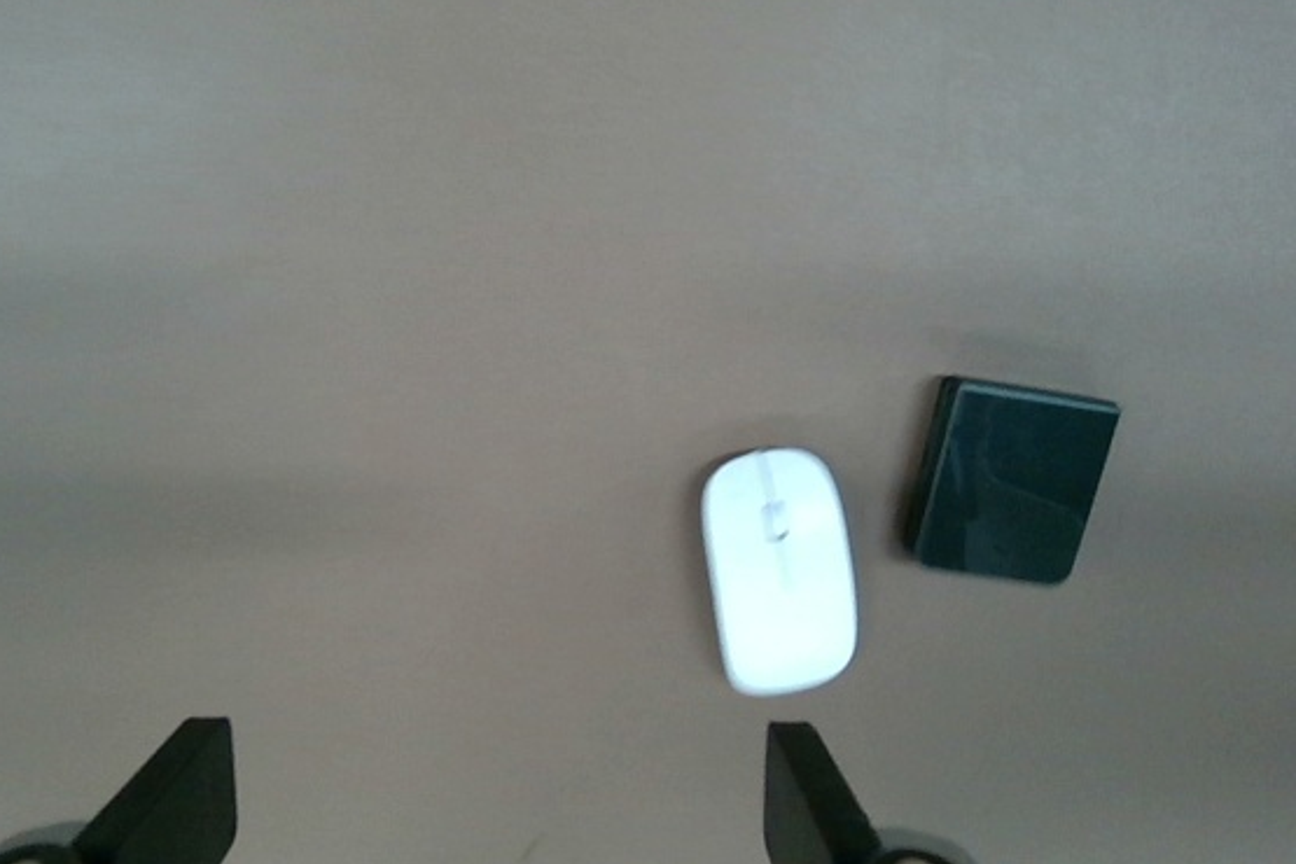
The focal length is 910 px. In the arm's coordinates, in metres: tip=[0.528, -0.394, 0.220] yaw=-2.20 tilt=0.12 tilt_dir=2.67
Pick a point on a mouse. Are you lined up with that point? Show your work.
Mouse: at (778, 570)
Spot straight below the gripper: (521, 463)
Offset right in the image ≈ 0.106 m
Offset up in the image ≈ -0.044 m
Image right, in the arm's axes = (cos(yaw), sin(yaw)) = (cos(-2.20), sin(-2.20)) = (-0.589, -0.808)
Image up, in the arm's axes = (-sin(yaw), cos(yaw)) = (0.808, -0.589)
Move = offset right * image right + offset up * image up = 0.106 * (-0.589, -0.808) + (-0.044) * (0.808, -0.589) = (-0.098, -0.060) m
Goal = tip + move = (0.528, -0.394) + (-0.098, -0.060) = (0.430, -0.454) m
Length of the move = sqrt((-0.098)^2 + (-0.060)^2) = 0.115 m
Lined up (within 0.02 m)? 0.115 >= 0.02, so no
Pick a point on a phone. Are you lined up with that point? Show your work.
Phone: at (1009, 477)
Spot straight below the gripper: (521, 463)
Offset right in the image ≈ 0.206 m
Offset up in the image ≈ -0.008 m
Image right, in the arm's axes = (cos(yaw), sin(yaw)) = (cos(-2.20), sin(-2.20)) = (-0.589, -0.808)
Image up, in the arm's axes = (-sin(yaw), cos(yaw)) = (0.808, -0.589)
Move = offset right * image right + offset up * image up = 0.206 * (-0.589, -0.808) + (-0.008) * (0.808, -0.589) = (-0.128, -0.162) m
Goal = tip + move = (0.528, -0.394) + (-0.128, -0.162) = (0.400, -0.556) m
Length of the move = sqrt((-0.128)^2 + (-0.162)^2) = 0.206 m
Lined up (within 0.02 m)? 0.206 >= 0.02, so no
